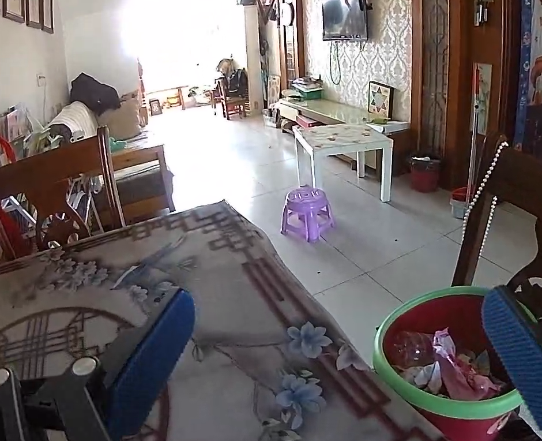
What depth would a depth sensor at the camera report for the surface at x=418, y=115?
approximately 8.0 feet
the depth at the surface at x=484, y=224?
approximately 1.8 feet
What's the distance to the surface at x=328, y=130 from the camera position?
approximately 8.0 feet
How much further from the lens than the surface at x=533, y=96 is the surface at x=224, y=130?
approximately 8.6 feet
